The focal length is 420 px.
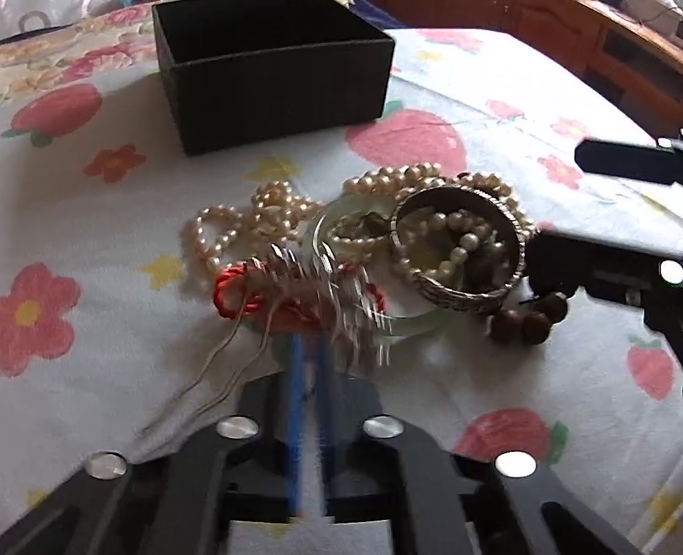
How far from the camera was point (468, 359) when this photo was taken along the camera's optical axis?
0.530ft

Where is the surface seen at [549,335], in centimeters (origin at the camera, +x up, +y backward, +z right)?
(-2.7, -17.3, 9.3)

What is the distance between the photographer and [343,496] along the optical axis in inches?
2.79

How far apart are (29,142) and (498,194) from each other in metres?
0.288

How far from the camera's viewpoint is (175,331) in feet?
0.503

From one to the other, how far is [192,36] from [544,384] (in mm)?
306

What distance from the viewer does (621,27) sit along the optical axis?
885 mm

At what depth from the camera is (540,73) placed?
0.359 meters

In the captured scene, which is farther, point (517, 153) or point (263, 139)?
point (517, 153)

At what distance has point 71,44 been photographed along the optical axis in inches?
35.22

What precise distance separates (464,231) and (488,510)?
5.21 inches

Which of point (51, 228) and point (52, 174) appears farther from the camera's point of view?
point (52, 174)

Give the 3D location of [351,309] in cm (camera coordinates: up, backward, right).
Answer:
(-1.2, -15.3, 0.4)

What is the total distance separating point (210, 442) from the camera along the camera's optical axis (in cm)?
7.5

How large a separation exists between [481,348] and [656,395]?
3.93 inches

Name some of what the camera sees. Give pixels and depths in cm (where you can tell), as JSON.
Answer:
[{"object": "hairpin", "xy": [288, 287], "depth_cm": 15.4}, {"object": "jade bangle", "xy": [327, 218]}, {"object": "wood beads", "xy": [523, 322], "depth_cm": 16.3}, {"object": "black box", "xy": [275, 73], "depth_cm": 19.8}, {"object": "silver bangle", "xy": [461, 252]}]

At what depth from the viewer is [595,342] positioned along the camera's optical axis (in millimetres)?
172

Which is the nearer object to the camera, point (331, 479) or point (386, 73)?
point (331, 479)
